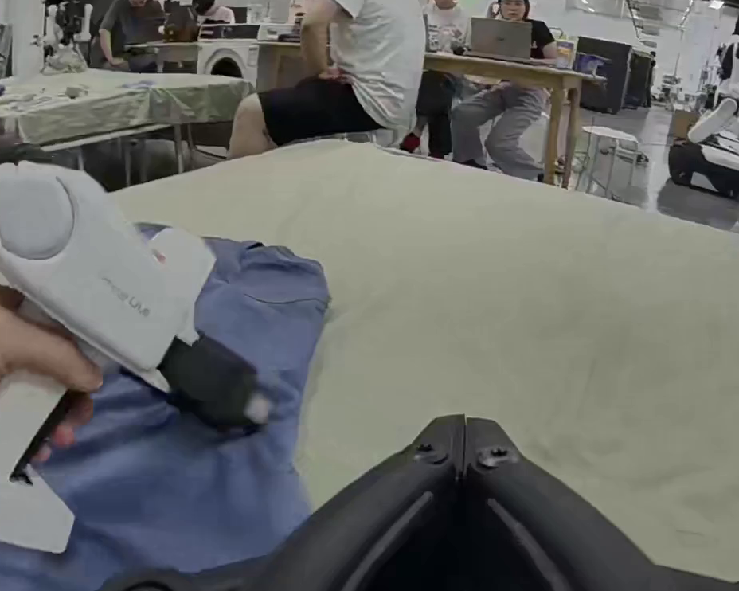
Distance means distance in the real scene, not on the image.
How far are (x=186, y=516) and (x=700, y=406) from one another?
17.60 inches

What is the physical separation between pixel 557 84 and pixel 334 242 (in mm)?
1376

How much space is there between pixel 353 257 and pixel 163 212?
374mm

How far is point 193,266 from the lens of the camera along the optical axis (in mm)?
285

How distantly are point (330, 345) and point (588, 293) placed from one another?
345mm

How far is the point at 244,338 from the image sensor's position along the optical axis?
42.8 cm

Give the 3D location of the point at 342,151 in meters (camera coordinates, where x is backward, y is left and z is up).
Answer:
(-1.161, 0.079, 0.374)

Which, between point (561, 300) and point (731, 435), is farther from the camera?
point (561, 300)

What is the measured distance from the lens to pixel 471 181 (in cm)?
97.3

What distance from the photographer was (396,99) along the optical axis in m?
1.507

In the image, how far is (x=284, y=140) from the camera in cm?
148.6

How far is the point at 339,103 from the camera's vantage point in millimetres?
1460

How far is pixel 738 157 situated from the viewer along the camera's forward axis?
8.337ft

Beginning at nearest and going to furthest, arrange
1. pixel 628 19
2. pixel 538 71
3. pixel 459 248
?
pixel 459 248, pixel 538 71, pixel 628 19

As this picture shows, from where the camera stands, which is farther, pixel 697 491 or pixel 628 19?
pixel 628 19

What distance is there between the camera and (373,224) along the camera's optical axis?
0.736 m

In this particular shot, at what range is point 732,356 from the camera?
0.416 m

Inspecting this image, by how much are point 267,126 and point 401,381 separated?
1255 mm

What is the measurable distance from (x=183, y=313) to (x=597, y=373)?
1.227ft

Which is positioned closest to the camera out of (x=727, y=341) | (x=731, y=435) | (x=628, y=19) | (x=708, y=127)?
(x=731, y=435)

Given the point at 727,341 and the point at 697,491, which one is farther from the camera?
the point at 727,341

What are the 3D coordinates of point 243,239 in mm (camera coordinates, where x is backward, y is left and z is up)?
(-665, 190, 78)

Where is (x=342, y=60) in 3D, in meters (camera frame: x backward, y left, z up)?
(-1.429, 0.123, 0.796)
